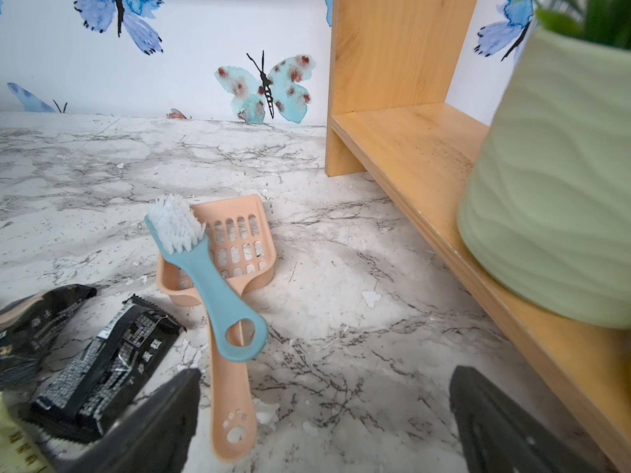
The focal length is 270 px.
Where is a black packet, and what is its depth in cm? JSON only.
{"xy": [96, 386], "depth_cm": 15.0}
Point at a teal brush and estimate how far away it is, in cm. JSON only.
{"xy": [177, 232], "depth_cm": 20.3}
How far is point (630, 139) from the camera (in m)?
0.078
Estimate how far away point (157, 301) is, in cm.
20.6
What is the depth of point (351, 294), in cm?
21.6
